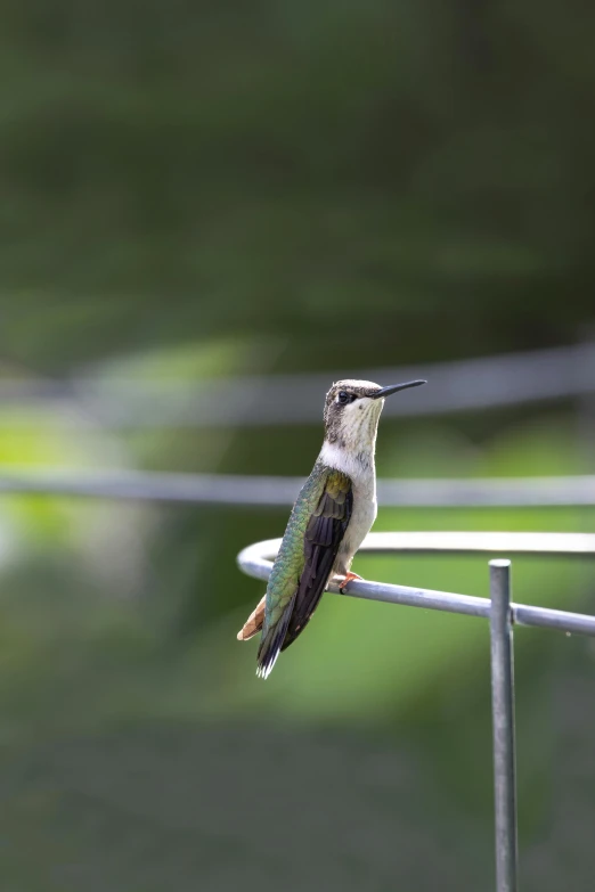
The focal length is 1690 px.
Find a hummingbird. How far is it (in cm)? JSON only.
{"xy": [324, 518], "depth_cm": 41.9}
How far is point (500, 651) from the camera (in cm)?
30.0
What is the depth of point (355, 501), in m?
0.42
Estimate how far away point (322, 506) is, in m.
0.42
